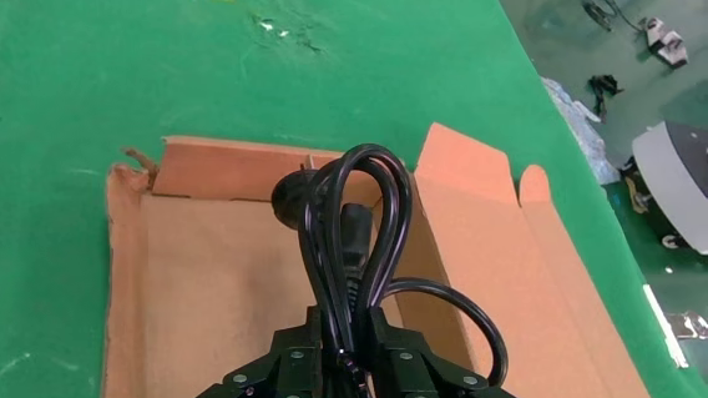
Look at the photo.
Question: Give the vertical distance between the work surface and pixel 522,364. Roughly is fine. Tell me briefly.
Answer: Its height is 3 cm.

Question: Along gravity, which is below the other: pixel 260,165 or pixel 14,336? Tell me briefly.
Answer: It's pixel 14,336.

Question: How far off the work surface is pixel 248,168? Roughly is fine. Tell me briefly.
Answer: It's 4 cm up.

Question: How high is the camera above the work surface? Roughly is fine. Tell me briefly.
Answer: It's 30 cm up.

